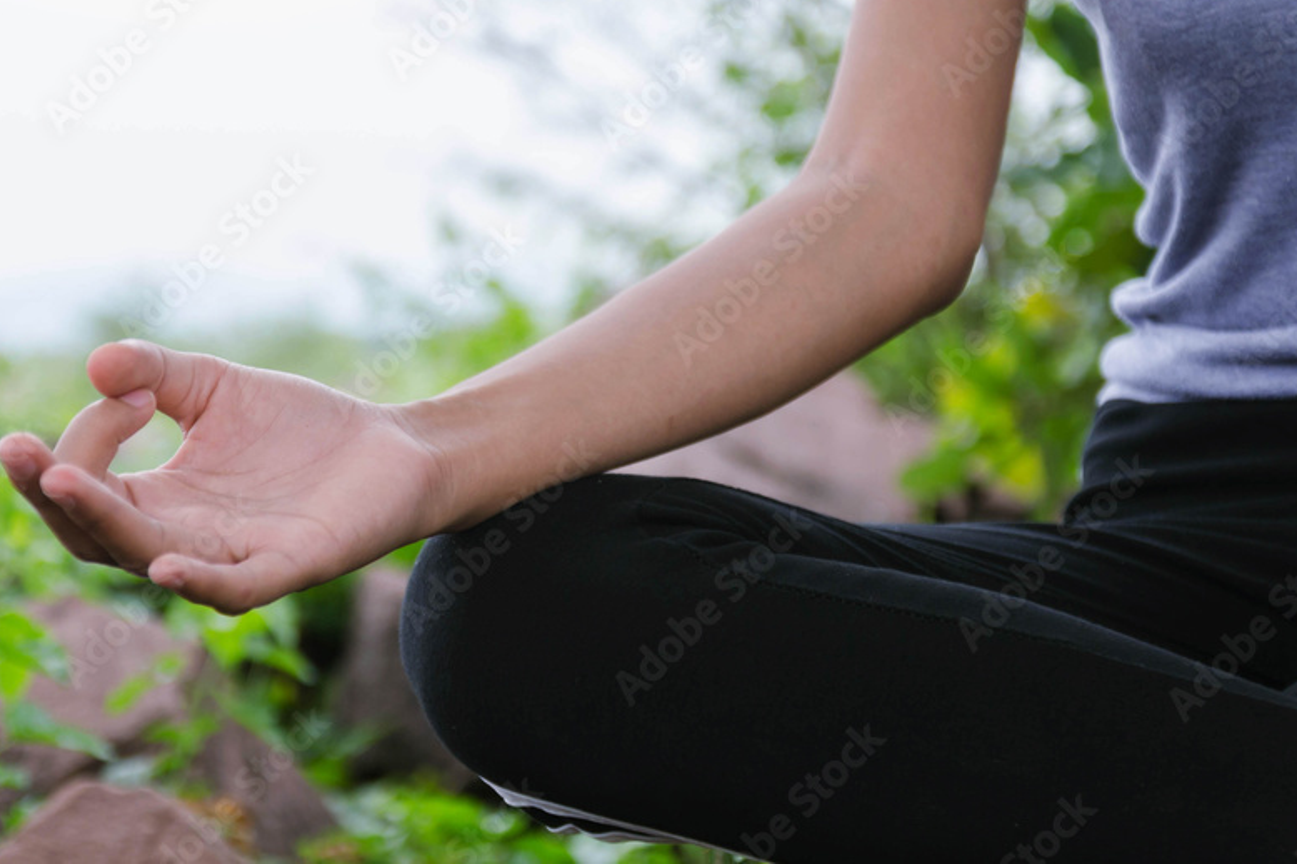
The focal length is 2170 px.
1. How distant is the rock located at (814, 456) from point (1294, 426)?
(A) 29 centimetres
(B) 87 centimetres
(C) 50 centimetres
(B)
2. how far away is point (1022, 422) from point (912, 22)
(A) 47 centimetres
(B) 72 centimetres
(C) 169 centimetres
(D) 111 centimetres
(B)
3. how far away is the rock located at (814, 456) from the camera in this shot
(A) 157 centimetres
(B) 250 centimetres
(A)
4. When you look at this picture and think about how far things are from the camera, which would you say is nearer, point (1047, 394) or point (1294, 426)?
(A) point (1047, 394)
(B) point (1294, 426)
(B)
